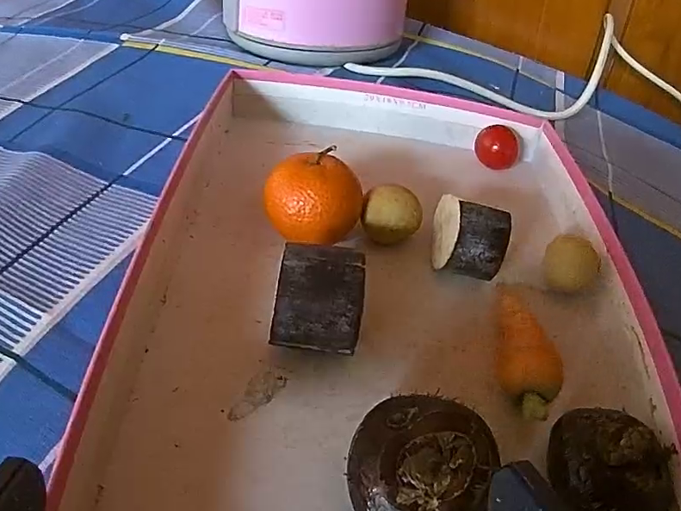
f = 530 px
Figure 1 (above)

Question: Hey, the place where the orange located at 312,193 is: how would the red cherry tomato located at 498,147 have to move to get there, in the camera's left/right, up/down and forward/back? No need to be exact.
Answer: left 0.11 meters / down 0.04 meters / back 0.07 meters

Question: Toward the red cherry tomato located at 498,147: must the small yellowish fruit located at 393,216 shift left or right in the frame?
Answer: right

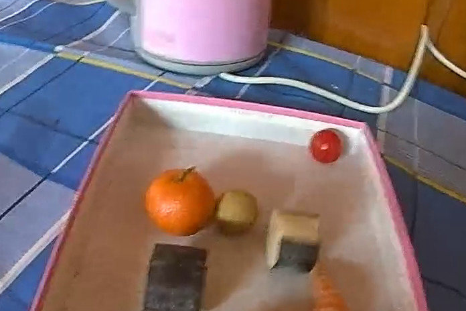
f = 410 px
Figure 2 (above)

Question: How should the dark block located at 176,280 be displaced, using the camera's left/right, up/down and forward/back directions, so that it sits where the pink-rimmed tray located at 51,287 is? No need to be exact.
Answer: left 0.06 meters / down 0.01 meters / forward 0.00 meters

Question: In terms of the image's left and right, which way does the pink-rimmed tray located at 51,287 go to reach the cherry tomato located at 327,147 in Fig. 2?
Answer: right

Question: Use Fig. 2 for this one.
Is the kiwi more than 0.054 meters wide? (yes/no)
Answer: no

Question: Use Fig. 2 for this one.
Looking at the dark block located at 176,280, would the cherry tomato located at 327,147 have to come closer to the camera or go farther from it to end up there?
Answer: closer

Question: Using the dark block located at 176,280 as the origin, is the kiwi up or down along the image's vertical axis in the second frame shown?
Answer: up

